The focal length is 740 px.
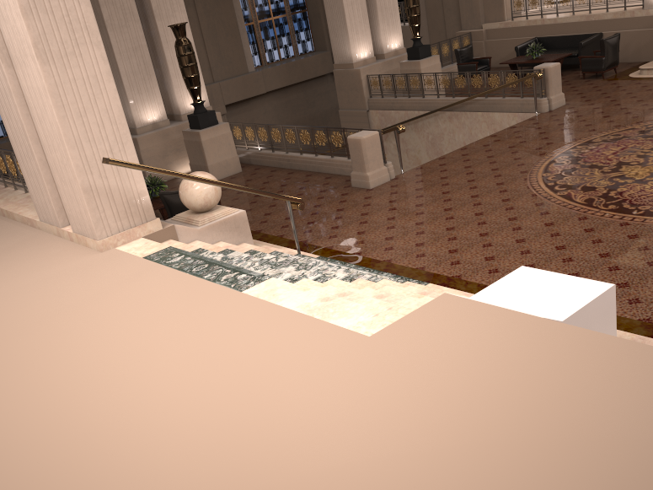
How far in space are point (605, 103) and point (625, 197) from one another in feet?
18.3

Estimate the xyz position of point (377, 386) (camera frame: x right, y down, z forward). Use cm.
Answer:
(30, 84, 432)

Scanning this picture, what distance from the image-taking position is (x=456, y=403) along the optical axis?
4.00 meters

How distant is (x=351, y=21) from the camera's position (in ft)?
58.9

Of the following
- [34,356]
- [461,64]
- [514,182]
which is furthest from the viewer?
[461,64]

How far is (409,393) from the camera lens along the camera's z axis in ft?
13.7

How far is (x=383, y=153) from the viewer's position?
39.5ft

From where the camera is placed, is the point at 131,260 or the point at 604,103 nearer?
the point at 131,260

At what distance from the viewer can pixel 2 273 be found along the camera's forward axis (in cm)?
791

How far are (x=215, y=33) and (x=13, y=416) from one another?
1990 cm

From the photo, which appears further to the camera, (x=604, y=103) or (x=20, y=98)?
(x=604, y=103)

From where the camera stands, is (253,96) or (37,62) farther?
(253,96)

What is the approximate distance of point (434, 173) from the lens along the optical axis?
11988 millimetres

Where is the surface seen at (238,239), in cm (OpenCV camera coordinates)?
(-105, -6, 901)

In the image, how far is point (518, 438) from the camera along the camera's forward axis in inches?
142

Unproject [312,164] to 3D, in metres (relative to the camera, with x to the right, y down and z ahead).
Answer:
(-0.25, -1.42, 13.55)

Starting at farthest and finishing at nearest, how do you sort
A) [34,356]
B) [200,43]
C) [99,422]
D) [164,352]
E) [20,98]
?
[200,43] → [20,98] → [34,356] → [164,352] → [99,422]

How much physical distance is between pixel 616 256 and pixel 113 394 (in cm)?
535

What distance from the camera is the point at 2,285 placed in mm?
7528

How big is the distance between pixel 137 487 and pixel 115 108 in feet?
16.3

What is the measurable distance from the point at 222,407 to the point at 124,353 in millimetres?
1327

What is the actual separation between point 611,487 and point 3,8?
22.8ft

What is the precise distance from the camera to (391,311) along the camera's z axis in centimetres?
558
